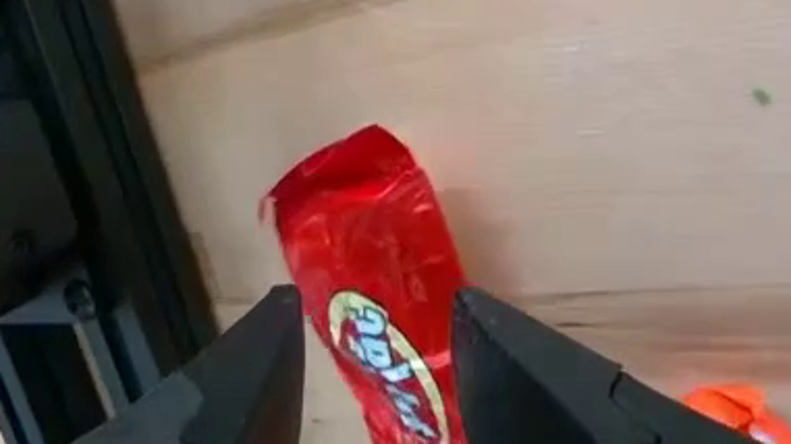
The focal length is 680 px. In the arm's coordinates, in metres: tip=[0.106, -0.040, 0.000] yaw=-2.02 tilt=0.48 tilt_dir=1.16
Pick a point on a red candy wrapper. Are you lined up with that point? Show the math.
Red candy wrapper: at (364, 235)
Going straight down, the gripper lands at: (395, 296)
Gap right in the image ~ -0.006 m
Gap up in the image ~ 0.009 m
Image right, in the arm's axes = (cos(yaw), sin(yaw)) = (cos(-2.02), sin(-2.02)) = (-0.434, -0.901)
Image up, in the arm's axes = (-sin(yaw), cos(yaw)) = (0.901, -0.434)
Move = gap right * image right + gap up * image up = -0.006 * (-0.434, -0.901) + 0.009 * (0.901, -0.434) = (0.011, 0.002) m
Goal = tip + move = (0.106, -0.040) + (0.011, 0.002) = (0.117, -0.038) m
Distance to move = sqrt(0.011**2 + 0.002**2) = 0.011 m
Lined up (within 0.02 m)? 0.011 < 0.02, so yes
